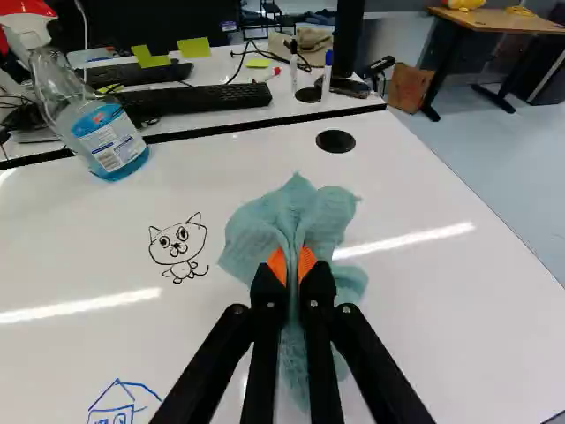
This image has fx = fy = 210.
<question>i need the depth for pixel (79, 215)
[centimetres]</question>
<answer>35.5 centimetres</answer>
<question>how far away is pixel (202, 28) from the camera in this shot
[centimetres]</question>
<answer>47.9 centimetres</answer>
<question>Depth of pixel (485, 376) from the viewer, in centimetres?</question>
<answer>22.3 centimetres</answer>
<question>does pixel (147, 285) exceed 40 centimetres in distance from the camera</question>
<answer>no</answer>
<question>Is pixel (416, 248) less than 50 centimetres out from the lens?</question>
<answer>yes</answer>
